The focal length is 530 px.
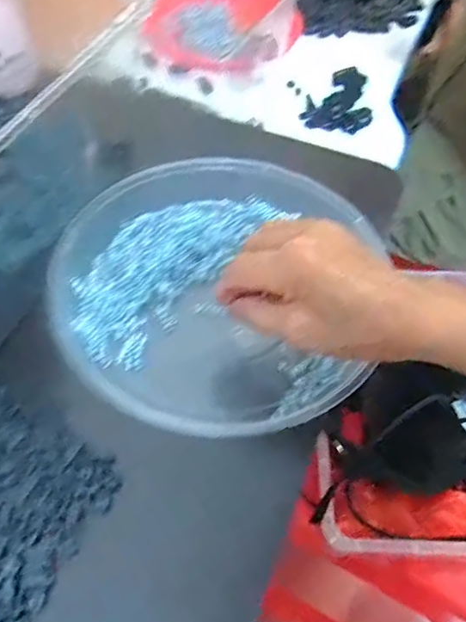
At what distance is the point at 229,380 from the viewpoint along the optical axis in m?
0.362

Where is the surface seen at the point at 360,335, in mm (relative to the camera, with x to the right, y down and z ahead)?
(66, 13, 276)

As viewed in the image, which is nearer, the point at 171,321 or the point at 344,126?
the point at 171,321

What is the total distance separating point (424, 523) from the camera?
0.508m

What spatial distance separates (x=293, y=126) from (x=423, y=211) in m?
0.226

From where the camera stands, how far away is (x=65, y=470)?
0.312 metres

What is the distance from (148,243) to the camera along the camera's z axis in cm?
41.0

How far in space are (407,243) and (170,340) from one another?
0.546 metres

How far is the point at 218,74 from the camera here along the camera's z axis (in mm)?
728

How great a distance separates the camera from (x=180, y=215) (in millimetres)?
432

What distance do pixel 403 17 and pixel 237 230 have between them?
65.5 cm

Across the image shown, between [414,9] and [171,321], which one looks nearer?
[171,321]

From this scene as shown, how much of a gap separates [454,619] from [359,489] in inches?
7.07

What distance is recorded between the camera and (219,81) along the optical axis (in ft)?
2.370

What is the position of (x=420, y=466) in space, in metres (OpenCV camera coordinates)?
(0.191, 0.158, 0.539)

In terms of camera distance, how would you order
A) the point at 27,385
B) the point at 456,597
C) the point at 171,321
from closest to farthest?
the point at 27,385, the point at 171,321, the point at 456,597

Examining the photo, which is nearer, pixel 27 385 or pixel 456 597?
pixel 27 385

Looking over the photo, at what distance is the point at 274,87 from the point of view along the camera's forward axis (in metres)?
0.732

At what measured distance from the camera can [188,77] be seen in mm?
729

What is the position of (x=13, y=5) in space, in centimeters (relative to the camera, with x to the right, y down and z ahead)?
(-19.6, -27.2, 47.1)

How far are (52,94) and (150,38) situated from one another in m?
0.580

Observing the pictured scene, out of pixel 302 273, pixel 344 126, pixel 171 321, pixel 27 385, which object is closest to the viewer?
pixel 302 273

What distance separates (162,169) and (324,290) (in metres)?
0.205
